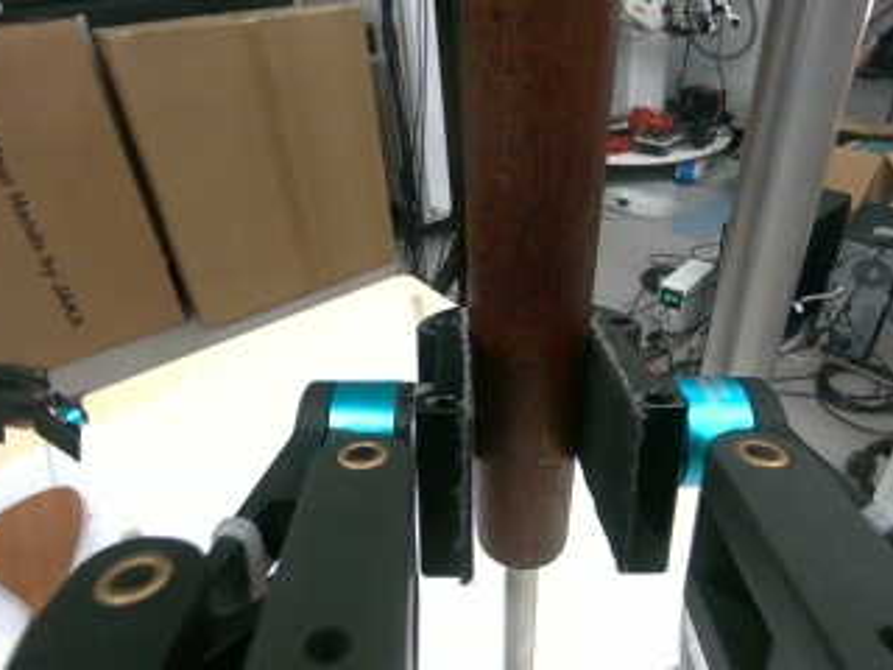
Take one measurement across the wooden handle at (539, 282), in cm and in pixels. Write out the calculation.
Actual size: about 1.8 cm
Endpoints: (468, 276), (591, 287)
Size in the image = sqrt((591 - 468)^2 + (287 - 276)^2) = 123 px
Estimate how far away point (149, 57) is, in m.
1.628
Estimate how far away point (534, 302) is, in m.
0.086
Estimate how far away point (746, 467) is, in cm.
6.5
